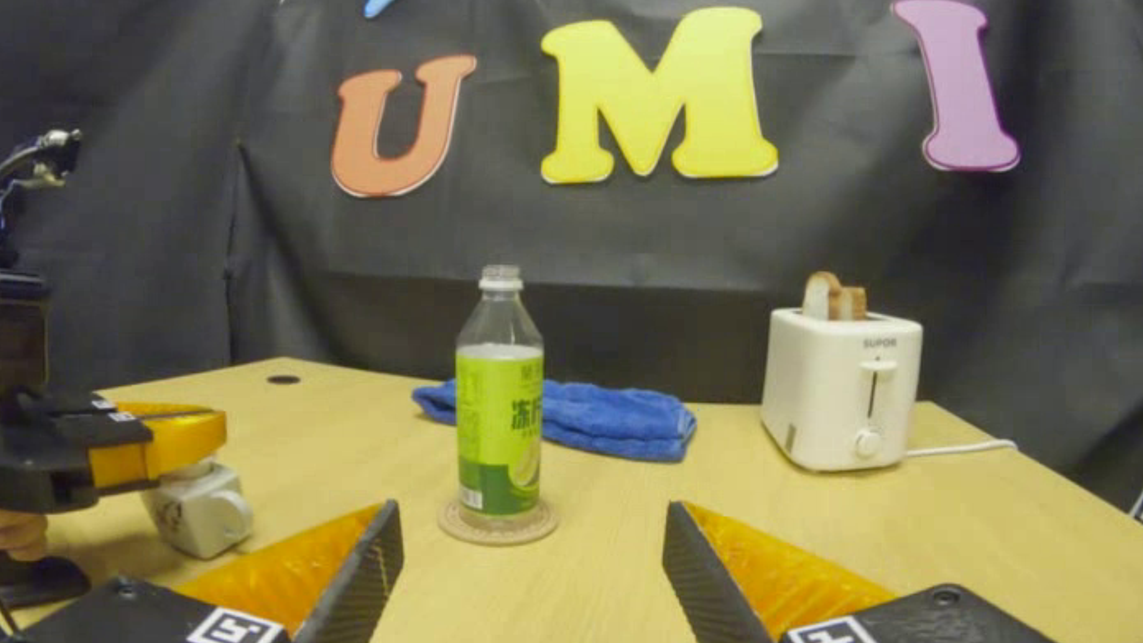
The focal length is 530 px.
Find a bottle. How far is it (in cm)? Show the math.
Pixel: (499, 359)
Edges: (456, 391), (541, 391)
Span in pixels = 541 - 456 = 85 px
True span: about 5.7 cm
Distance from the camera = focal length * true span / span in pixels = 530 * 5.7 / 85 = 35.5 cm
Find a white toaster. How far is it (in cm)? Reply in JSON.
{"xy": [842, 362], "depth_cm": 41.2}
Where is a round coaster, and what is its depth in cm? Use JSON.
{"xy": [499, 531], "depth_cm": 34.0}
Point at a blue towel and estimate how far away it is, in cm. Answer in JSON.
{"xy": [630, 425], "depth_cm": 53.6}
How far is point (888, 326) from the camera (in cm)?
40.3
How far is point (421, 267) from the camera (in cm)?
89.1
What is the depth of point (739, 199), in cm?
66.9
